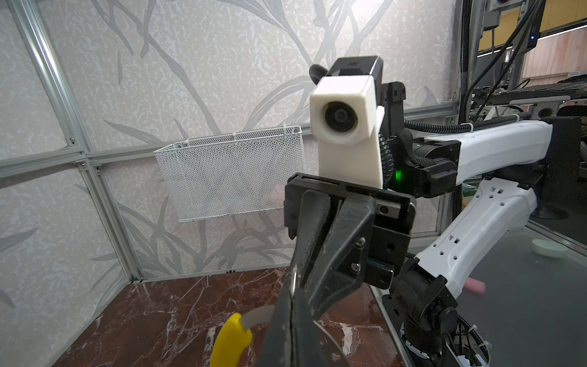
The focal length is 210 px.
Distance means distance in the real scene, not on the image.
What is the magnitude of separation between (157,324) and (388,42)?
2.817ft

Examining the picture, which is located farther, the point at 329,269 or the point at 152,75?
the point at 152,75

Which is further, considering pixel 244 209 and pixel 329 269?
pixel 244 209

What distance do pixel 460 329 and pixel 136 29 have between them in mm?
938

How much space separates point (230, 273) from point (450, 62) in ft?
2.671

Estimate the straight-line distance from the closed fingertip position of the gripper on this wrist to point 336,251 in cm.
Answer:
3.8

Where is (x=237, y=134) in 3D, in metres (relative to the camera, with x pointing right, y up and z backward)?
(-0.145, 0.118, -0.538)

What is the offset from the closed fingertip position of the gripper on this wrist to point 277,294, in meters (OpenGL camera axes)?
(-0.039, -0.216, -0.434)

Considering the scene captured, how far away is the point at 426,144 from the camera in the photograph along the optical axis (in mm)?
261

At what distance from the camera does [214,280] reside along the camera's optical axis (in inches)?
23.65

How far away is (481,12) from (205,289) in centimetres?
94.1

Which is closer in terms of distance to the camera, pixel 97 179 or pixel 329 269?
pixel 329 269

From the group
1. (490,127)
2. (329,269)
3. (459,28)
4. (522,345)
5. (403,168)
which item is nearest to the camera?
(329,269)

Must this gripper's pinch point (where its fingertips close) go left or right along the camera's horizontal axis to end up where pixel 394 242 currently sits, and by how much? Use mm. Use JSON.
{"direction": "right", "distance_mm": 74}

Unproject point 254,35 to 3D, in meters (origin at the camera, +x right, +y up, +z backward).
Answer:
(-0.095, 0.343, -0.510)

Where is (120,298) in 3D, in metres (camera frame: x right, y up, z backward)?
(-0.487, -0.305, -0.581)

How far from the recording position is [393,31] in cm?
51.1

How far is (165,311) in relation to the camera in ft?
1.711

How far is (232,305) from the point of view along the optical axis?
0.512 metres

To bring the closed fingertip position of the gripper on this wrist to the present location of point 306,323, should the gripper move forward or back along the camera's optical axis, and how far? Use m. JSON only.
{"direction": "back", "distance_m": 0.023}

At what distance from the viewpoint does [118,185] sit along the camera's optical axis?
0.615 m

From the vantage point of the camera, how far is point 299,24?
1.657ft

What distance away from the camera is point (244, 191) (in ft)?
1.969

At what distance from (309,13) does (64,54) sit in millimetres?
617

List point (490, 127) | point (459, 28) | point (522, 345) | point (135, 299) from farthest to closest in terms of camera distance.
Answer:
point (135, 299), point (459, 28), point (522, 345), point (490, 127)

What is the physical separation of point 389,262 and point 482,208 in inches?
11.44

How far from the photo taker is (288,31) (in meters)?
0.509
